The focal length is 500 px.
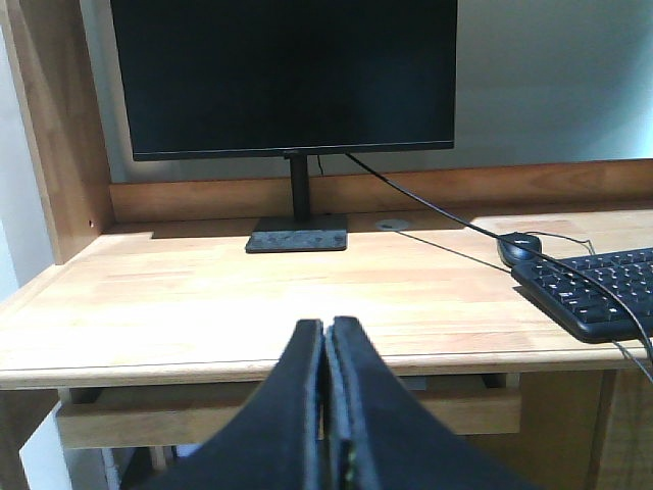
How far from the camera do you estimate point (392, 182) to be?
1.027 meters

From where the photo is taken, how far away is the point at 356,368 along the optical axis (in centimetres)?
9.0

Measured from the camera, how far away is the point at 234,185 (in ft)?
3.425

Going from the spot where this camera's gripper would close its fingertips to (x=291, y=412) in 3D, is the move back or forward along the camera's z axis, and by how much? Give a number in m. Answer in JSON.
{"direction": "back", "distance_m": 0.042}

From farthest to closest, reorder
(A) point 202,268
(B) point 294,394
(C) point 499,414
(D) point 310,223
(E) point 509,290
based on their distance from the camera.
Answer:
1. (D) point 310,223
2. (A) point 202,268
3. (E) point 509,290
4. (C) point 499,414
5. (B) point 294,394

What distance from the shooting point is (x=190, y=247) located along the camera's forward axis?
0.906 meters

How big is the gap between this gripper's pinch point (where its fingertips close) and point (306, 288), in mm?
602

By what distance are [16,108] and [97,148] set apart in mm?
203

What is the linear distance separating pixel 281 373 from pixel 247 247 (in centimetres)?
78.9

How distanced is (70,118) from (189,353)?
21.02 inches

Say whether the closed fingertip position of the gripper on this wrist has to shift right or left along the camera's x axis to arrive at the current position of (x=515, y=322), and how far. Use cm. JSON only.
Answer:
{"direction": "right", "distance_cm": 22.1}

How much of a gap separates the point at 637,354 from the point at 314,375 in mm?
558

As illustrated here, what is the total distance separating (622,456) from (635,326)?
174mm

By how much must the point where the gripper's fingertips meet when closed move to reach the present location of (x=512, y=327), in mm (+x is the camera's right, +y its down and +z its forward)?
(214, 85, 471)

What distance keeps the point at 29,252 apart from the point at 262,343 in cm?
47.0

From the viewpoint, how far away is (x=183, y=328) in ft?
2.051

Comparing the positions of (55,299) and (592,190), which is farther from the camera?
(592,190)

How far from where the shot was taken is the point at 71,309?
68.2cm

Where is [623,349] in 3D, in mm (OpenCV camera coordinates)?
(309, 127, 534)

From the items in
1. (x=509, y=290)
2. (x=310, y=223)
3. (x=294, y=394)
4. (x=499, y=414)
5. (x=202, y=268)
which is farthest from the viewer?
(x=310, y=223)

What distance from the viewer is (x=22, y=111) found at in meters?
0.761

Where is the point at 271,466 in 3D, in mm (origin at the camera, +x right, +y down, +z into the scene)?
(-7, 29, 62)

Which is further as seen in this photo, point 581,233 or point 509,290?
point 581,233

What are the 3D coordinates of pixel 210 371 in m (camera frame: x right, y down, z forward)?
(-0.126, 0.153, 0.544)

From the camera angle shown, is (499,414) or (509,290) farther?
(509,290)

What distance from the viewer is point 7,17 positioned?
0.709 meters

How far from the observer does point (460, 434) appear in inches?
22.56
